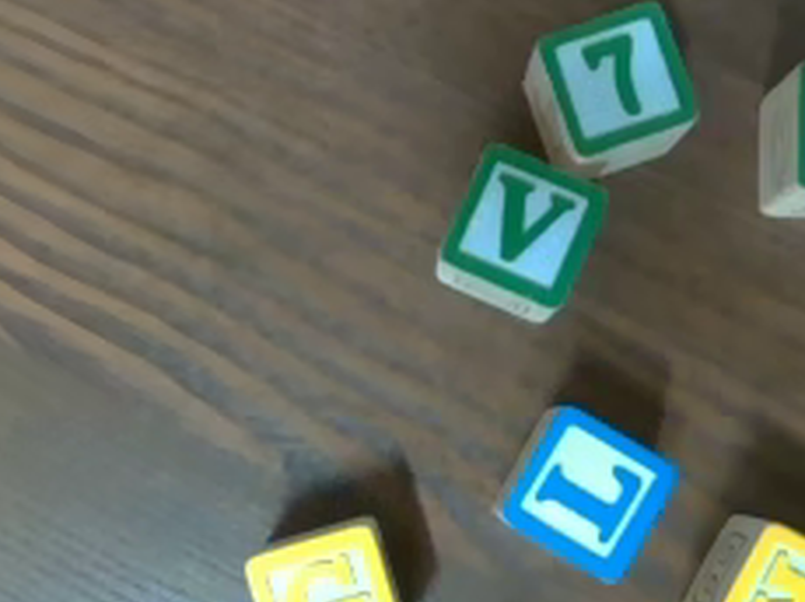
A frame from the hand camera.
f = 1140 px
(1) Reading this photo left to right like a line of text, which comes first, the yellow-faced cube seen at 323,600 or the green-lettered cube seen at 526,222?
Solution: the yellow-faced cube
(2) Treating the picture as a map oriented with south at the top, which is further south: the yellow-faced cube seen at 323,600 or the green-lettered cube seen at 526,222?
Solution: the green-lettered cube
(3) In the camera's view, should the gripper head left or right to get from the yellow-faced cube seen at 323,600 to the green-lettered cube seen at 526,222?
Solution: right
(4) If this photo were flipped upside down, would the green-lettered cube seen at 526,222 appear below the yellow-faced cube seen at 323,600?
Solution: yes
